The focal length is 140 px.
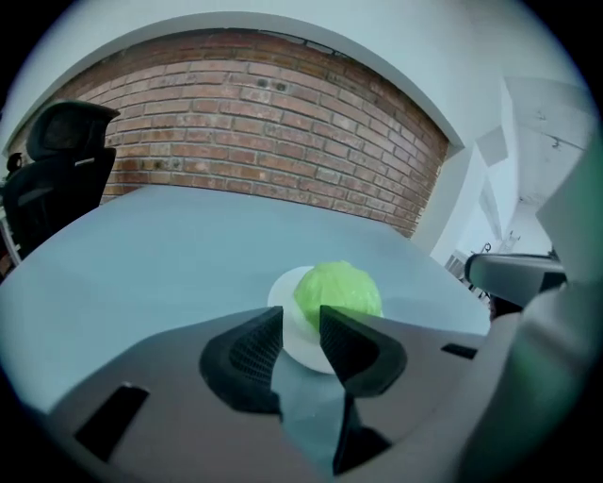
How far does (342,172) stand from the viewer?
1.893ft

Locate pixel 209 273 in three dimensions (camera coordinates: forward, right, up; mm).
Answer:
(178, -129, -48)

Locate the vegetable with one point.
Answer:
(339,288)

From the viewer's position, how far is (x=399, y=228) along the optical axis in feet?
2.659

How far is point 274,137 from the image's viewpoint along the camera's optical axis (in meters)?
0.461

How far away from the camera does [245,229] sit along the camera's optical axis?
1.007 feet

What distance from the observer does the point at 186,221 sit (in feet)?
0.881

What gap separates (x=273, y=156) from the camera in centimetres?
49.5

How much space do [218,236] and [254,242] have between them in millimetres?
75

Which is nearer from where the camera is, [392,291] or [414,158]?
[392,291]

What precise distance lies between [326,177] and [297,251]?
427 millimetres

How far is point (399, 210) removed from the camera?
743 mm

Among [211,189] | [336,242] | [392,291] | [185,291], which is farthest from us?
[211,189]

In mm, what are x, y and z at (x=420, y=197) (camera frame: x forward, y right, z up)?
(726, 759, 263)

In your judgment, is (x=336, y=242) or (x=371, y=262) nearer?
(x=371, y=262)

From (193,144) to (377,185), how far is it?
827 mm

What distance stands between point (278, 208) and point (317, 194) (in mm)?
214

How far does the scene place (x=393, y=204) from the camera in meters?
0.710
